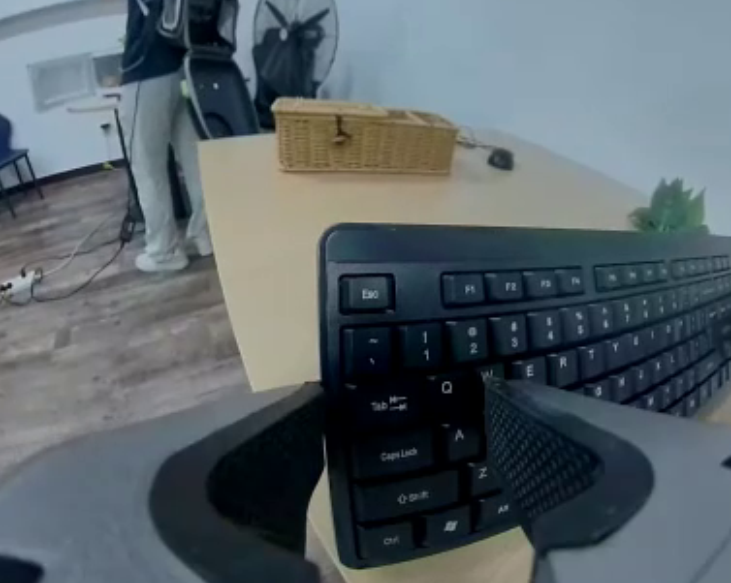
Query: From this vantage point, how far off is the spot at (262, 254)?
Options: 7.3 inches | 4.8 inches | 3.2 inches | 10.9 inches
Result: 10.9 inches
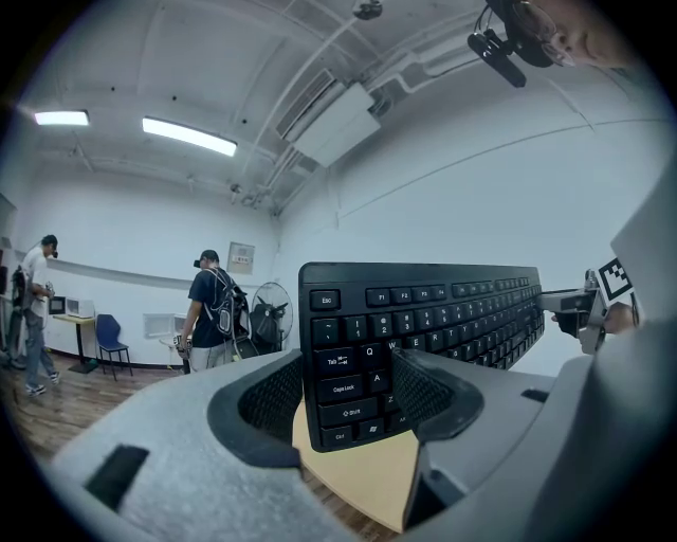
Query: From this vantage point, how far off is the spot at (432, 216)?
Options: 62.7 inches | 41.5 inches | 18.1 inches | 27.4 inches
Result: 41.5 inches
